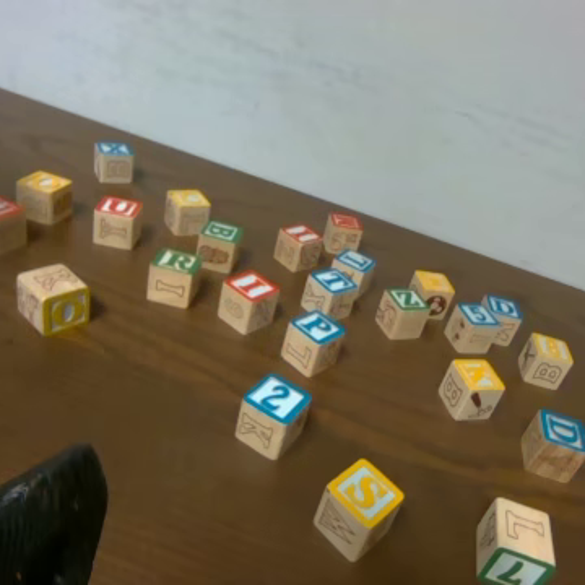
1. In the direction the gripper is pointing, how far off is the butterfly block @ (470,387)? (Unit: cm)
22.3
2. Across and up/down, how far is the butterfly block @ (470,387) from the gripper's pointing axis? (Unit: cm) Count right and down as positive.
7.3, 13.5
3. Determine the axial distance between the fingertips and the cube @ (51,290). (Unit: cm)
21.5
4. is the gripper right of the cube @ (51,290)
Yep
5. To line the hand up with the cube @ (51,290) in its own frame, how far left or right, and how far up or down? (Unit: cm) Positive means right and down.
-18.8, 6.0
